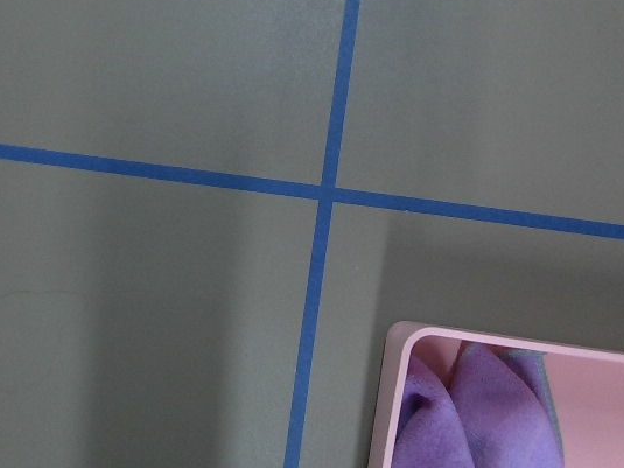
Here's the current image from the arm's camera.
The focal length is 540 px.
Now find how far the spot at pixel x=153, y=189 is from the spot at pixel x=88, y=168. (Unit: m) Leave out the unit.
0.047
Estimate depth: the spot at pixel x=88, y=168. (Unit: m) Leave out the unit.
0.373
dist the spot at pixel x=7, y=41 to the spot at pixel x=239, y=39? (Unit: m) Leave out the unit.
0.160
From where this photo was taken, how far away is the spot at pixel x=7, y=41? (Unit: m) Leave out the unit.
0.375
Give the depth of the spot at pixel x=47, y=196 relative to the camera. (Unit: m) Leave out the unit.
0.372
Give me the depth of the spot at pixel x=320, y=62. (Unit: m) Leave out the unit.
0.379
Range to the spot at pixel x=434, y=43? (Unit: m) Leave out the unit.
0.381
